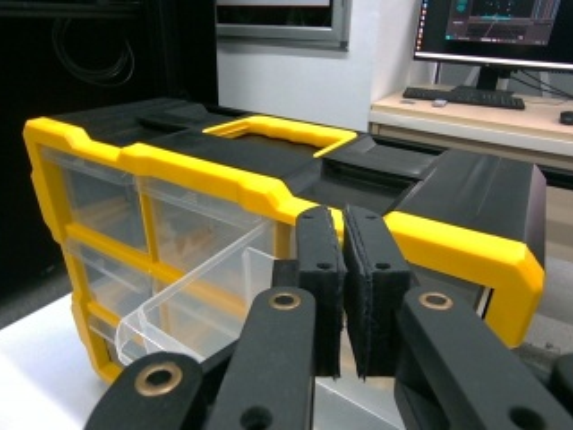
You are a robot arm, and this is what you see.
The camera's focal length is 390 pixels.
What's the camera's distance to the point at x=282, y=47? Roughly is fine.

Depth: 1.4 m.

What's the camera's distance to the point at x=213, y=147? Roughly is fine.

Depth: 0.3 m.

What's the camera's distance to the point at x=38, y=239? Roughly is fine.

Depth: 1.4 m.

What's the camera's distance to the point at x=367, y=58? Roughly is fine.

Depth: 1.3 m.

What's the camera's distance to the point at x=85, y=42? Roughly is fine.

Depth: 1.3 m.

